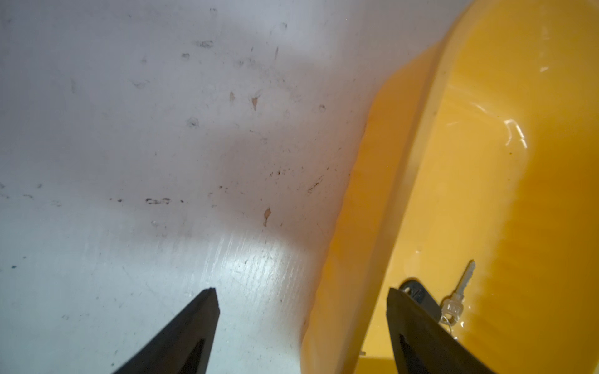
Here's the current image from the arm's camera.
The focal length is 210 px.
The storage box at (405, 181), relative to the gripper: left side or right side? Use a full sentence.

Aligning the TCP with the storage box at (405, 181) requires a shift to the right.

